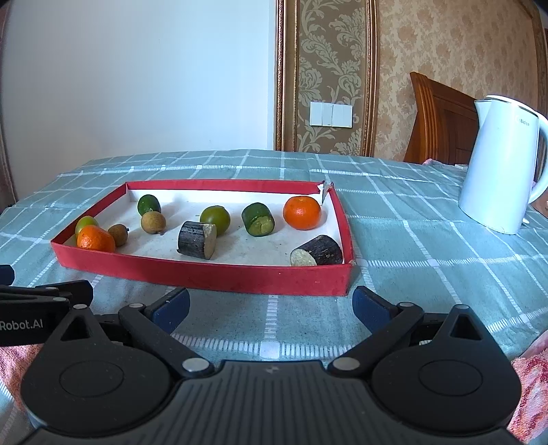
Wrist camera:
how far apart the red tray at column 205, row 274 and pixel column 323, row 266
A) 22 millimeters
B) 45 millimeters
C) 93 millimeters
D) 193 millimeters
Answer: C)
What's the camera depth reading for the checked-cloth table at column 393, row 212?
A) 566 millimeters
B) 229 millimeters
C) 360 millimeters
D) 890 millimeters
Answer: C)
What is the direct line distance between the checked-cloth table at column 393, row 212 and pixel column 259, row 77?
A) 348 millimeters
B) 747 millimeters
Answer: B)
